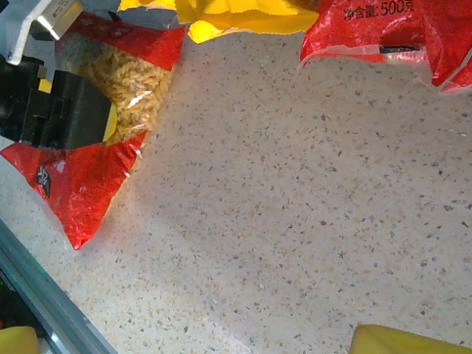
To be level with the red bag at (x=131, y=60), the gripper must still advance 288mm.
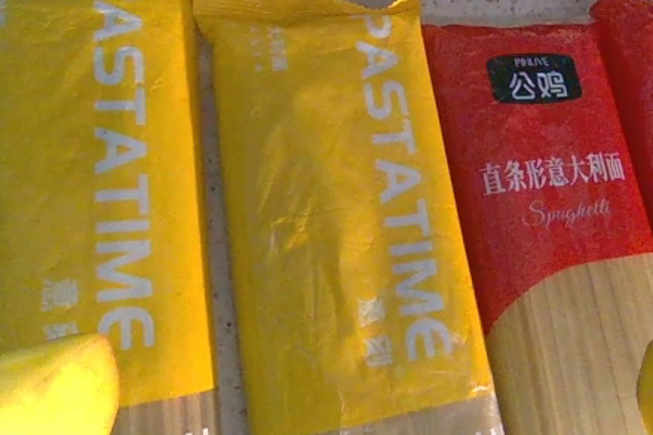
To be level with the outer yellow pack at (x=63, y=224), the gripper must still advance 75mm.
